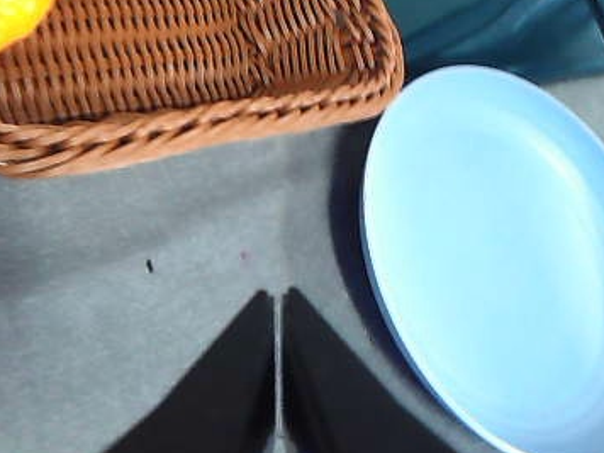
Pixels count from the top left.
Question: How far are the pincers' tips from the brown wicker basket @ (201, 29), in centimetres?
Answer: About 24.4 cm

